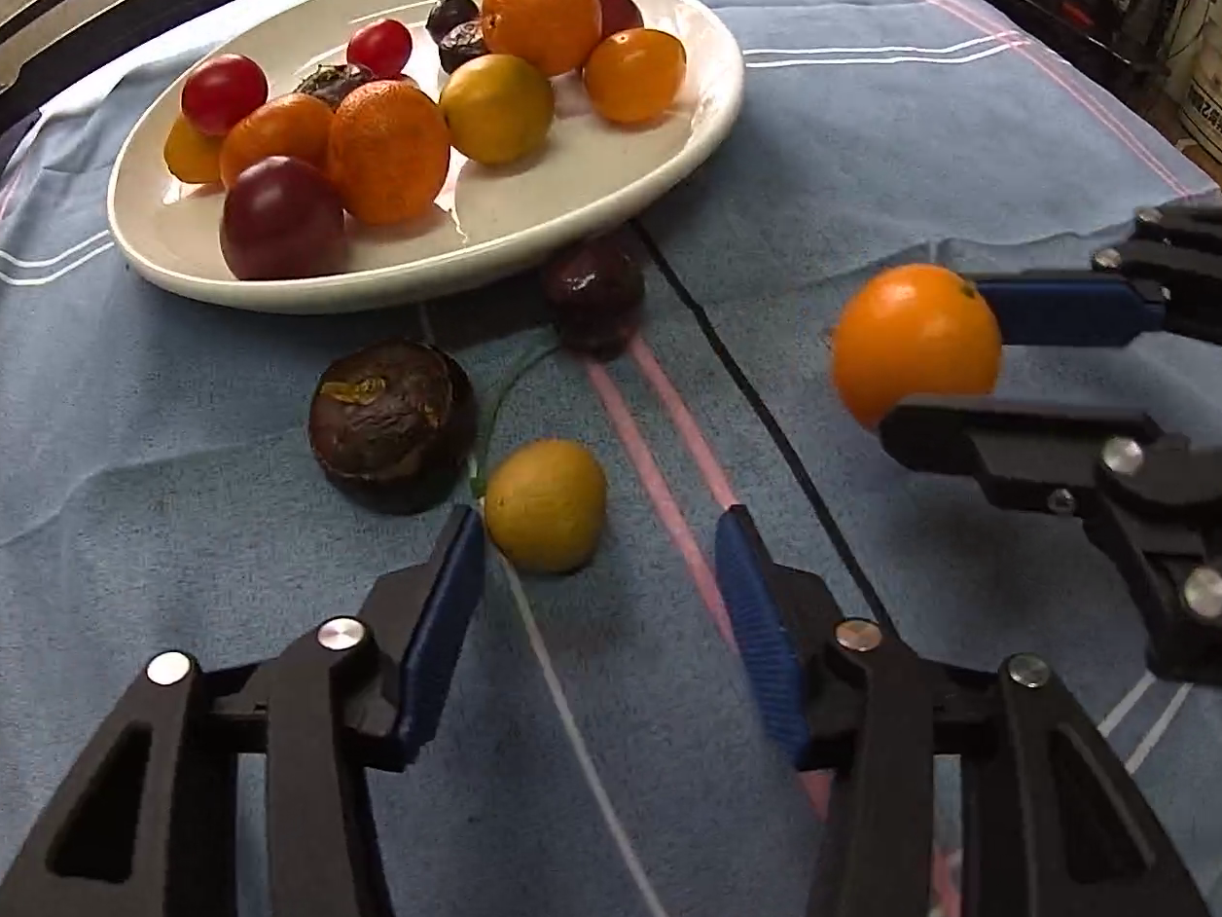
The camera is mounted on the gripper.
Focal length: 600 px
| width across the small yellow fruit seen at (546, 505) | 2.5 cm |
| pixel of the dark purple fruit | (594, 294) |
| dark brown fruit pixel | (393, 413) |
